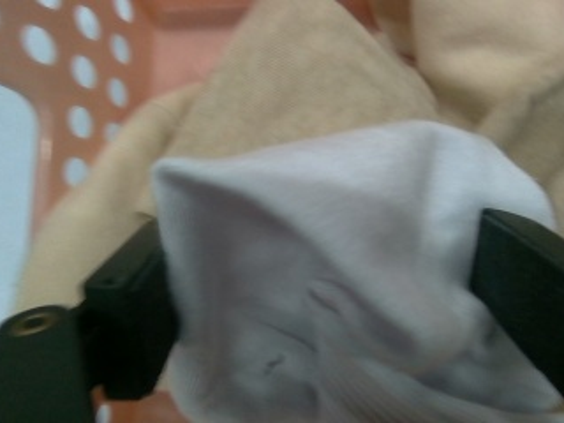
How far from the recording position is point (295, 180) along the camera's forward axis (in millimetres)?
83

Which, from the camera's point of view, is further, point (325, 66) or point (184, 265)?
point (325, 66)

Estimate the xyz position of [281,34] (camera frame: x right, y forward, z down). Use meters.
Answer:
(0.000, 0.109, -0.051)

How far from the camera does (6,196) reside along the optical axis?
0.519 feet

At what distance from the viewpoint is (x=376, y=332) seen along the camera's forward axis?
0.08 metres

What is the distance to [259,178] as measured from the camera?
8.3 cm

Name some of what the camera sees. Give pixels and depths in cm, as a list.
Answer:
- bunched white cloth [328, 231]: 8.2 cm

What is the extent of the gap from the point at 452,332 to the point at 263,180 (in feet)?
0.17

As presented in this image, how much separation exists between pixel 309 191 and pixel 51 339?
0.172ft

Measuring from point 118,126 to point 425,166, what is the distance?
0.10 m

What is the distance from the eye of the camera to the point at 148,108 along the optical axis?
0.12m

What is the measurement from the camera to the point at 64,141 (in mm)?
108

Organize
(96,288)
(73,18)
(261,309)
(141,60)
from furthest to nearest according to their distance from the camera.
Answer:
(141,60), (73,18), (261,309), (96,288)

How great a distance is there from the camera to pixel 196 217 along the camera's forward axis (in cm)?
8.3

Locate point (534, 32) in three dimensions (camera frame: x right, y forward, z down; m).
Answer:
(0.071, 0.102, -0.050)

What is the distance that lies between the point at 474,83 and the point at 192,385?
10.9 centimetres

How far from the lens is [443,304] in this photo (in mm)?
84

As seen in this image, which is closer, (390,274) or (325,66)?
(390,274)
